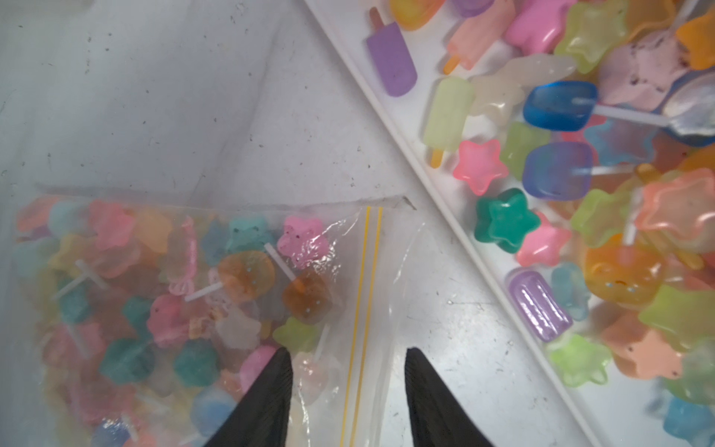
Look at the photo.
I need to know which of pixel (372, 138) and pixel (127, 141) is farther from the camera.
pixel (127, 141)
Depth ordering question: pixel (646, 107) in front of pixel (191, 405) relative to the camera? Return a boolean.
True
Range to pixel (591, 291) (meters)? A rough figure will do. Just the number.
0.10
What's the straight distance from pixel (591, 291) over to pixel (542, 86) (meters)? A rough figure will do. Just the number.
0.08
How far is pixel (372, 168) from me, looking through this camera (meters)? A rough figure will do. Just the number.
0.12
